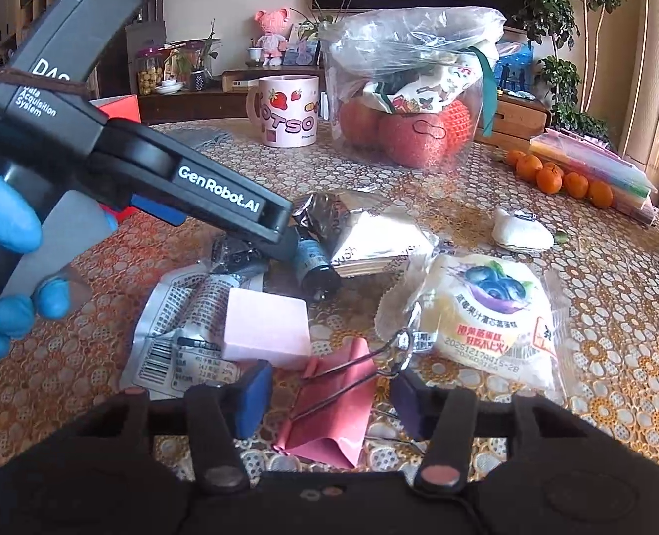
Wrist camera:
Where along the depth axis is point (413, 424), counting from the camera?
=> Roughly 97 millimetres
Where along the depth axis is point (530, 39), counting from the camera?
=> Roughly 1229 millimetres
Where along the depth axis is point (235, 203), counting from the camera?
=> Roughly 137 millimetres
